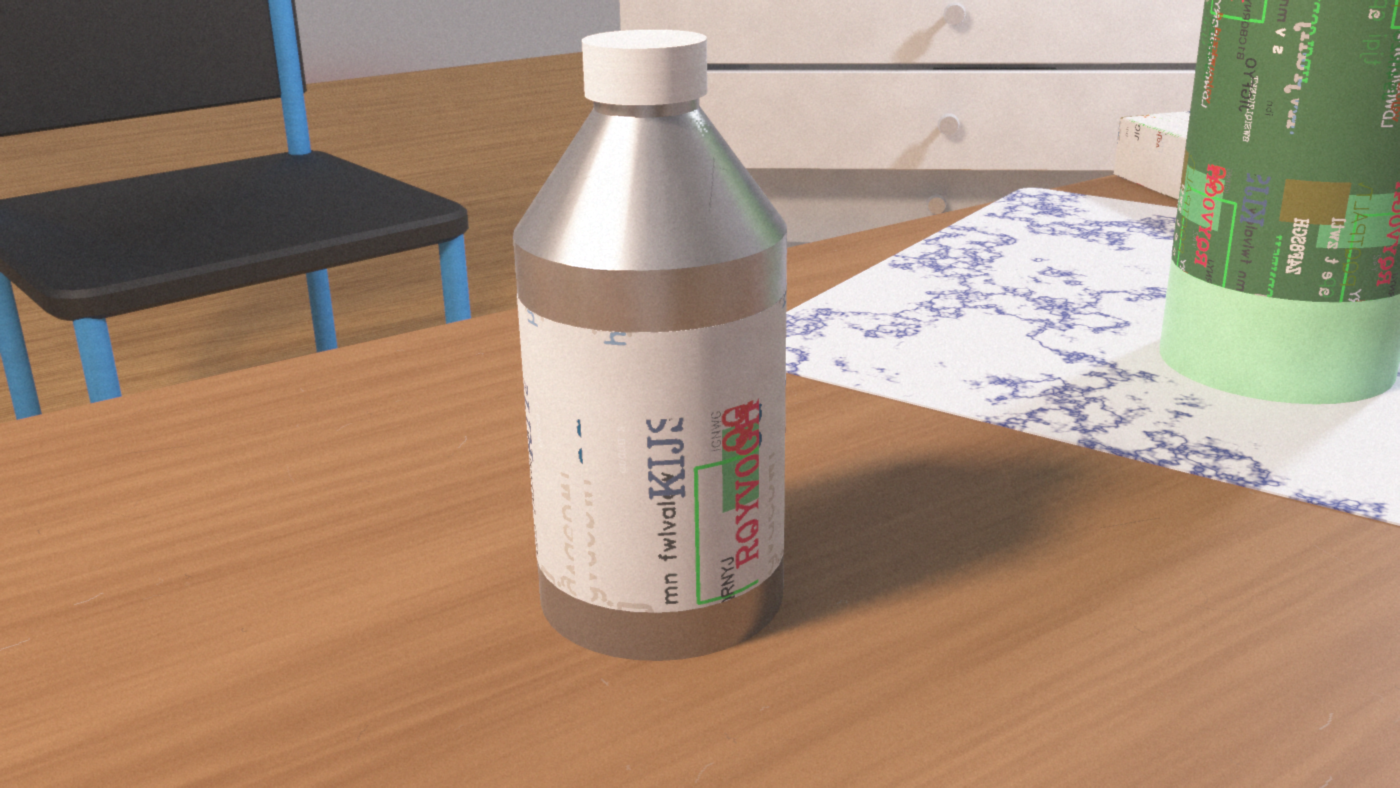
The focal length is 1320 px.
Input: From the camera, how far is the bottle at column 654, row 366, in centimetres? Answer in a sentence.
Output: It's about 31.4 centimeters away.
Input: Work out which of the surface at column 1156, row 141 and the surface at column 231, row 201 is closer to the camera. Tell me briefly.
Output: The surface at column 1156, row 141.
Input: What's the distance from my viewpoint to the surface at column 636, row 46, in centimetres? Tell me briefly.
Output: Looks like 30.6 centimeters.
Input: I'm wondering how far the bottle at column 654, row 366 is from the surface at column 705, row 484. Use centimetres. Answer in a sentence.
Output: It comes to 3.5 centimeters.
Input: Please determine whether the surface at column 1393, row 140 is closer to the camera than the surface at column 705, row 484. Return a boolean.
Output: false
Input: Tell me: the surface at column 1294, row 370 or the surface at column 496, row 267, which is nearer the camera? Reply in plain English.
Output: The surface at column 1294, row 370, by the look of it.
